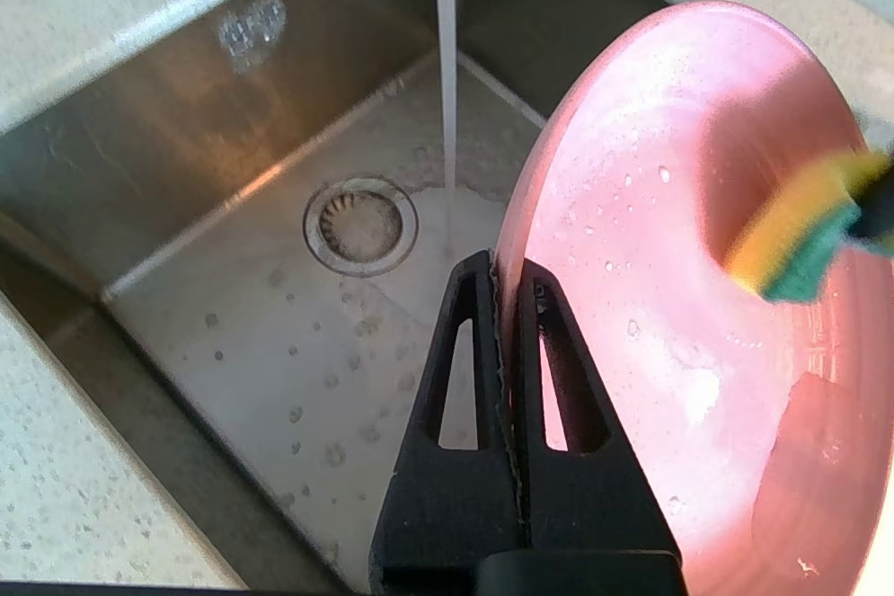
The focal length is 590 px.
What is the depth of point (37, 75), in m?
0.410
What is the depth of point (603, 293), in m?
0.186
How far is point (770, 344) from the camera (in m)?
0.229
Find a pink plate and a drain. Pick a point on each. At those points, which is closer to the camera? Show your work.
Pink plate: at (755, 383), depth ≈ 22.6 cm
Drain: at (359, 223), depth ≈ 62.5 cm
Depths: 22.6 < 62.5
Answer: pink plate
